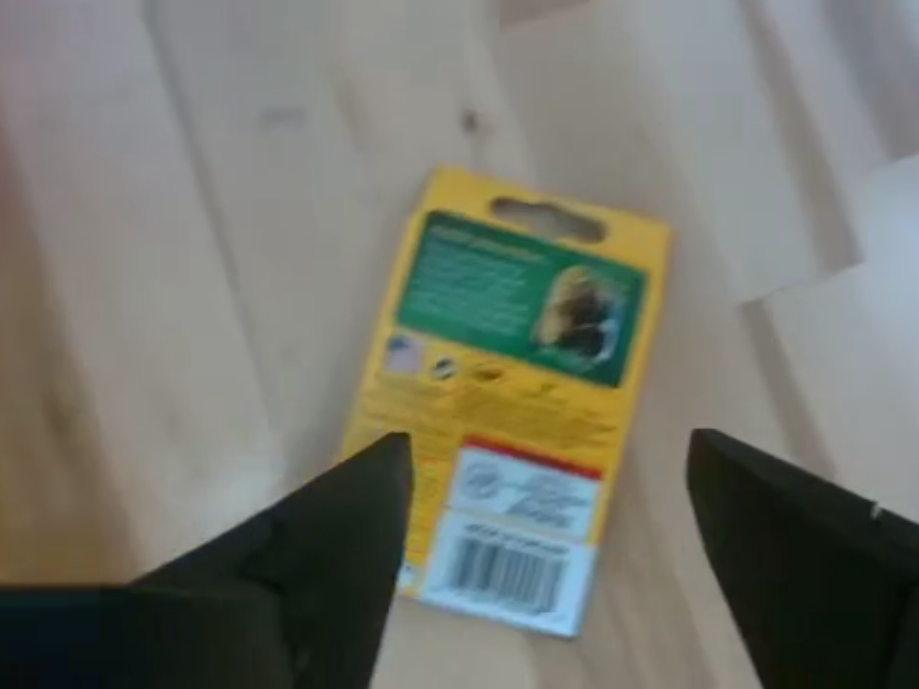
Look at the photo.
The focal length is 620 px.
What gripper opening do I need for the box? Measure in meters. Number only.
0.070
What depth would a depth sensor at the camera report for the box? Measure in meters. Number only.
0.161
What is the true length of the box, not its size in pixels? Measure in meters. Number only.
0.113
